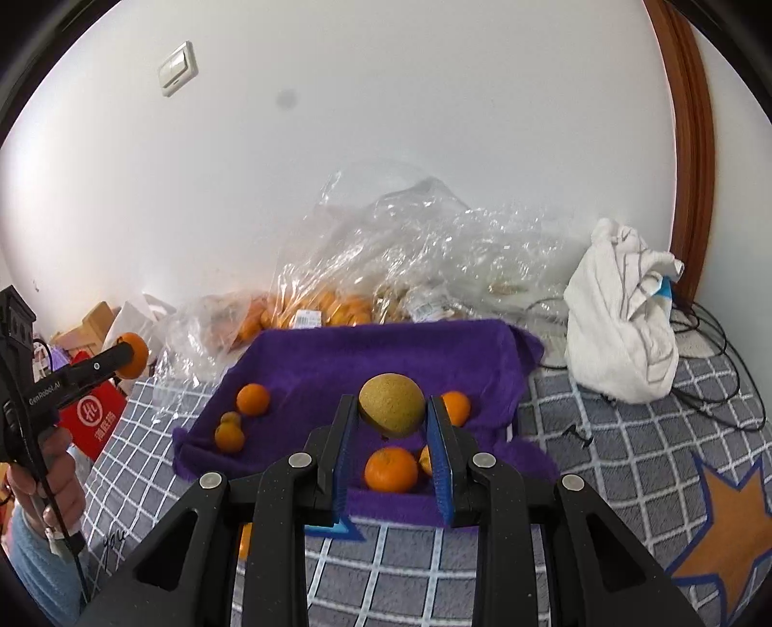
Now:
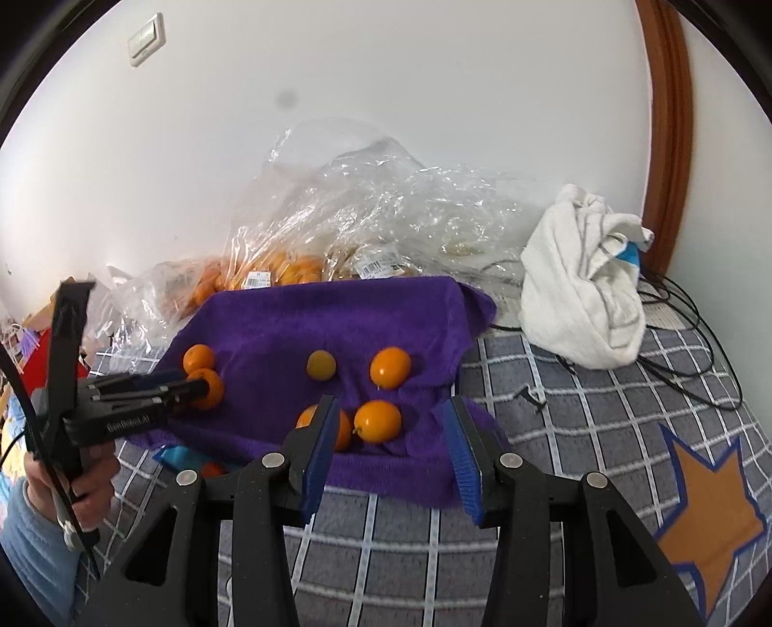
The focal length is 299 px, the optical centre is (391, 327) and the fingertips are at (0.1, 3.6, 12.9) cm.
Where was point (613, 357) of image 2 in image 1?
[650, 392]
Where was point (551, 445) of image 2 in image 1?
[597, 477]
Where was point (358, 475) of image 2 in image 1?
[425, 511]
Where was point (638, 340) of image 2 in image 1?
[672, 373]
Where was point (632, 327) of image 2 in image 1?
[667, 361]
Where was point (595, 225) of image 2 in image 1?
[633, 266]
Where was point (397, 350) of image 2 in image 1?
[456, 393]
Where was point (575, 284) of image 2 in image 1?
[618, 326]
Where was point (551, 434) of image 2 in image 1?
[597, 467]
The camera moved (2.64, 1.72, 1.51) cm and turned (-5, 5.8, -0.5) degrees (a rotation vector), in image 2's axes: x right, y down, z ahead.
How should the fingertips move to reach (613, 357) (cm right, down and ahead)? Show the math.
In image 1: (650, 392)
Lens distortion: too large to triangulate
Depth: about 19.8 cm
Right of the camera: about 18.4 cm
Down from the camera: about 2.5 cm
From the fingertips = (right, down, depth) - fingertips = (18.4, 2.5, 19.8) - (0.1, 3.6, 12.9) = (18.3, -1.1, 6.9) cm
Between the fingers? no
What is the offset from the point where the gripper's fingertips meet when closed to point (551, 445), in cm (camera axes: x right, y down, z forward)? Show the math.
In image 1: (597, 477)
Lens distortion: too large to triangulate
Depth: about 17.7 cm
Right of the camera: about 11.2 cm
Down from the camera: about 8.3 cm
From the fingertips = (right, down, depth) - fingertips = (11.2, 8.3, 17.7) - (0.1, 3.6, 12.9) = (11.1, 4.7, 4.8) cm
Between the fingers? no
